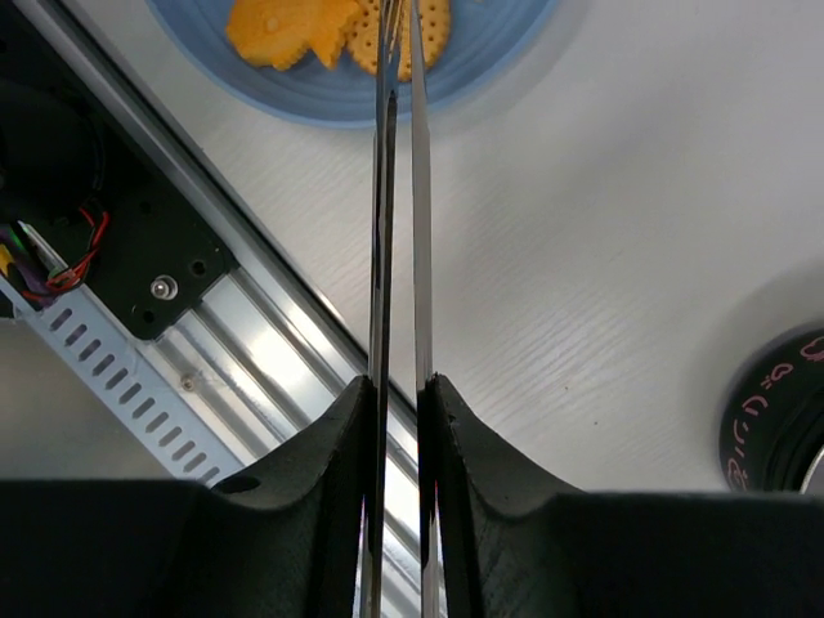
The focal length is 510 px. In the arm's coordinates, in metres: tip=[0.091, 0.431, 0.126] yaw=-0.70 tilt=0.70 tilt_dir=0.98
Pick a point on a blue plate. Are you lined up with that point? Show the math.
Blue plate: at (493, 31)
Where the gripper would land if it went straight down: (422, 314)
Offset right in the picture ≈ 0.032 m
Offset up in the picture ≈ 0.130 m
Picture right, in the arm's axes = (cos(yaw), sin(yaw)) = (cos(-0.70), sin(-0.70)) = (0.765, -0.644)
Picture up, in the arm's axes = (-sin(yaw), cos(yaw)) = (0.644, 0.765)
Move = offset right × picture right + offset up × picture up = 0.032 × (0.765, -0.644) + 0.130 × (0.644, 0.765) = (0.108, 0.079) m
New position = tip + move = (0.091, 0.431) + (0.108, 0.079) = (0.199, 0.510) m
Length of the move = √(0.108² + 0.079²) = 0.134 m
Lined up (within 0.02 m)? 0.134 ≥ 0.02, so no
